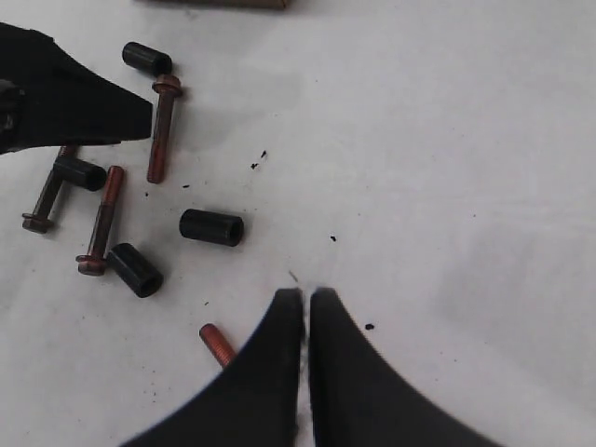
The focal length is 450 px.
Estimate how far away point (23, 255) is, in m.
0.328
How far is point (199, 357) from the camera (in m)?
0.258
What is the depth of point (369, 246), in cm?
24.6
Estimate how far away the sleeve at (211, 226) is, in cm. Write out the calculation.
Real size: about 3.9 cm
Endpoints: (180, 221), (244, 233)
Size in the image = sqrt((244 - 180)^2 + (233 - 221)^2) = 65 px
Distance from the camera = focal length * real size / size in the image = 450 * 3.9 / 65 = 27.0 cm
